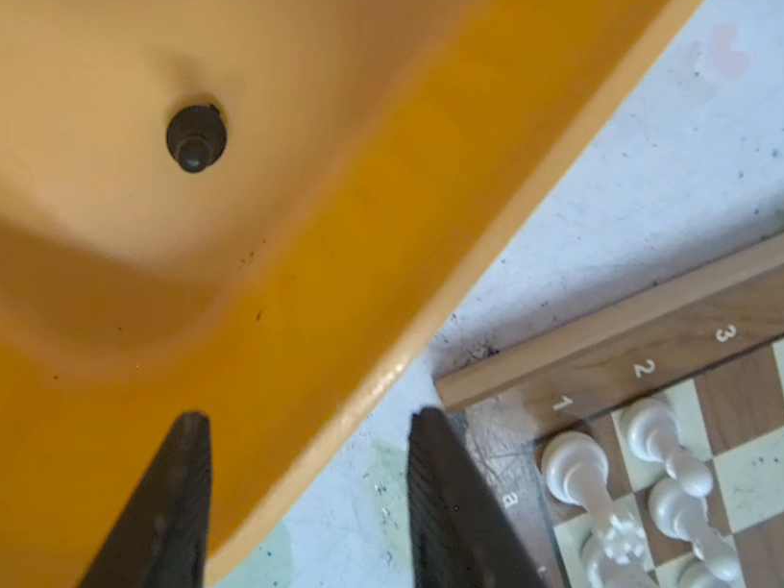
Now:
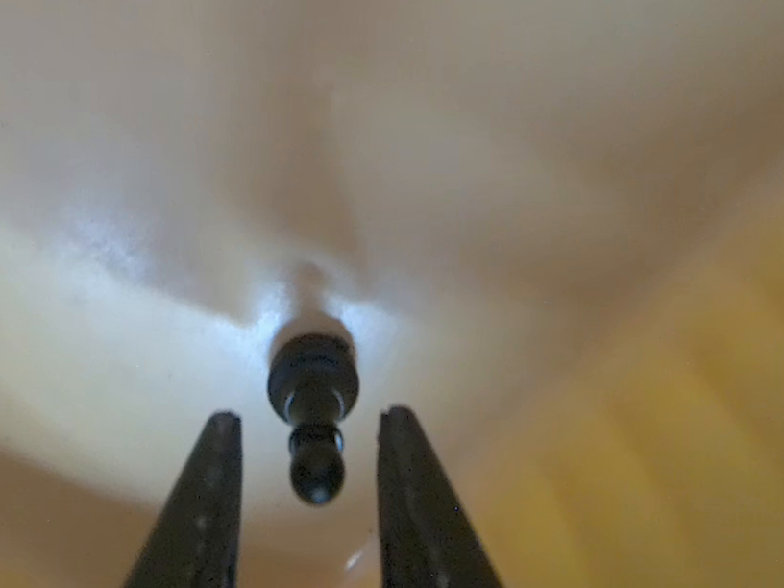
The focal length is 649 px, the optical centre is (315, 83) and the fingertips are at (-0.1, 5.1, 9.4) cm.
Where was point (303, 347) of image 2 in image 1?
[190, 112]
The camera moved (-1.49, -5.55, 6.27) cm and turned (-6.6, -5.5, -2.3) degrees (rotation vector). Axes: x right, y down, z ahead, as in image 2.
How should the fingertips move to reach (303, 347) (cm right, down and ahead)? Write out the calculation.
In image 1: (190, 112)
Lens distortion: small
Without the rotation = (190, 112) rotated by (6.6, 5.5, 2.3) degrees = (254, 33)
Parallax in y = 33 − 347 = -314 px
Pixels from centre = 33 − 83 = -50 px
Depth = (focal length × move down − pixels from centre × move ahead) / parallax = (649 × (-5.55) − (-50) × 6.27) / (-314) = (-3601.95 − (-313.5)) / (-314) = -3288.45 / (-314) = 10.5 cm
Right of the camera ≈ -0.2 cm
Down from the camera ≈ 4.0 cm
From the fingertips = (right, down, depth) − fingertips = (-0.2, 4.0, 10.5) − (-0.1, 5.1, 9.4) = (-0.1, -1.1, 1.1) cm
Between the fingers? maybe
